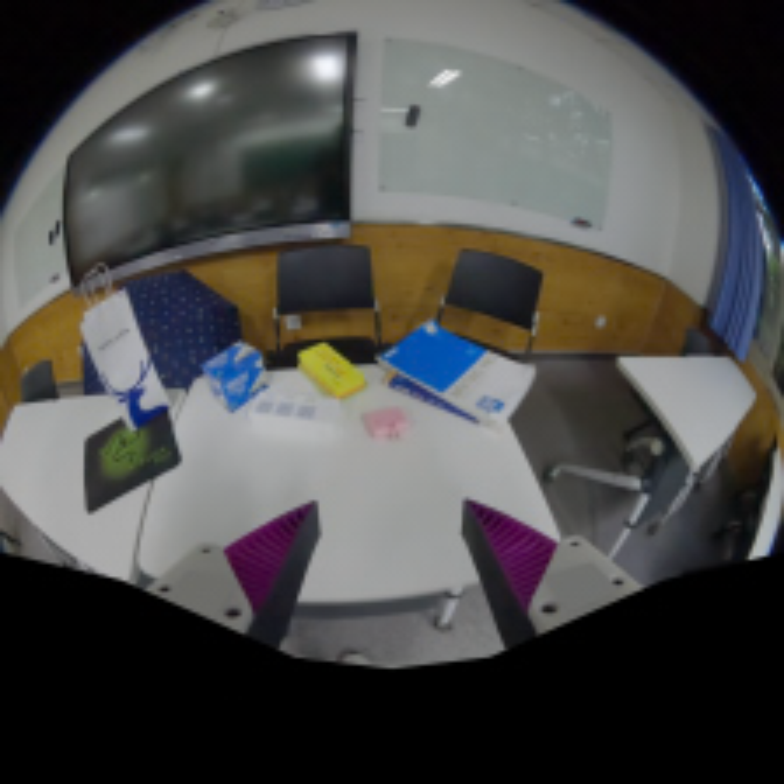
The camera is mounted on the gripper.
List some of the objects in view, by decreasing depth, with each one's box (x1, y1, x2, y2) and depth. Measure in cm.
- black chair: [438, 248, 542, 354]; 133.2 cm
- black chair: [270, 245, 382, 368]; 127.1 cm
- blue book: [378, 322, 486, 396]; 70.2 cm
- blue book: [385, 374, 480, 424]; 65.0 cm
- yellow box: [298, 343, 368, 399]; 64.3 cm
- pink sticky note pad: [364, 406, 410, 438]; 55.9 cm
- blue tissue pack: [203, 343, 270, 413]; 54.8 cm

